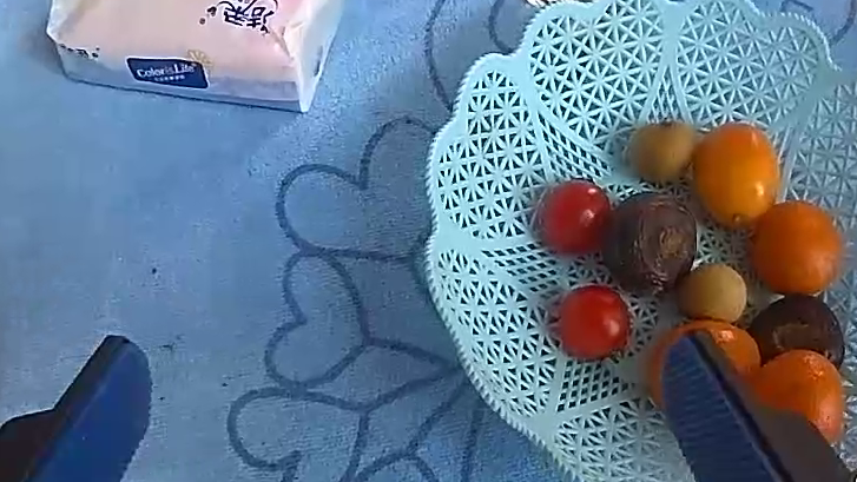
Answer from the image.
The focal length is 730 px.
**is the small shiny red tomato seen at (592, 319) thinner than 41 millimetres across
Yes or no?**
Yes

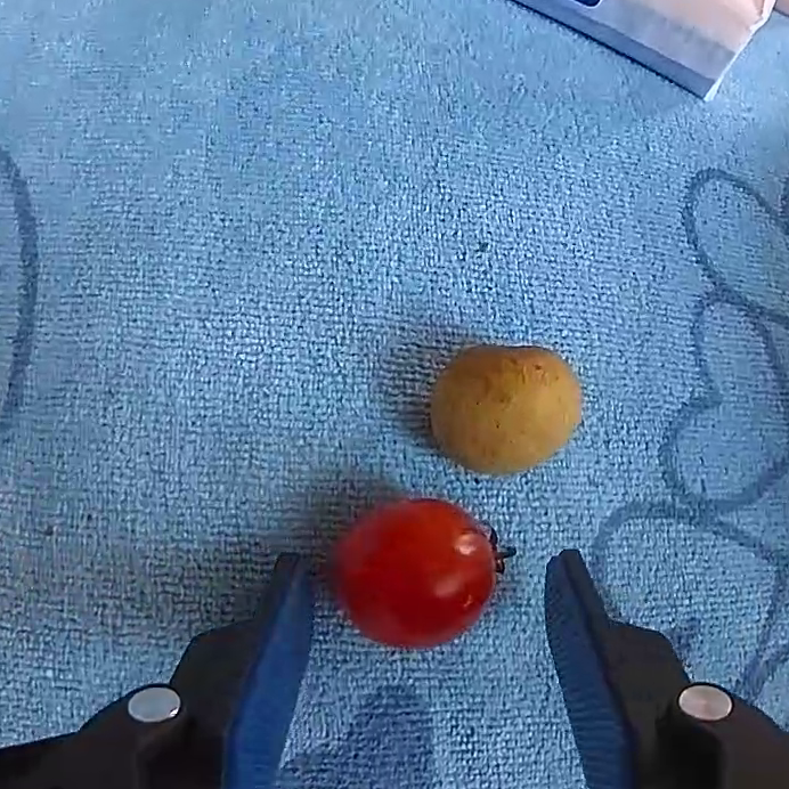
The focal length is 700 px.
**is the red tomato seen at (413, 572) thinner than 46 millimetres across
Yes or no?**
Yes

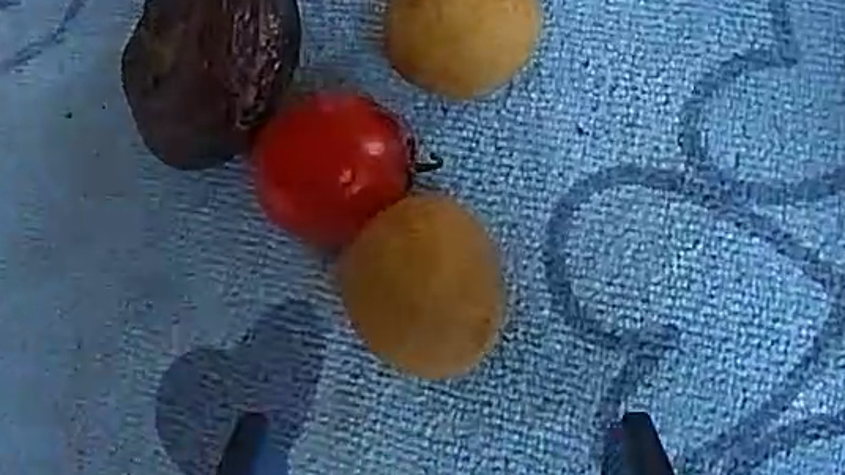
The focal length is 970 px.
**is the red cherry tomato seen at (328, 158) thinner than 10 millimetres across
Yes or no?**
No

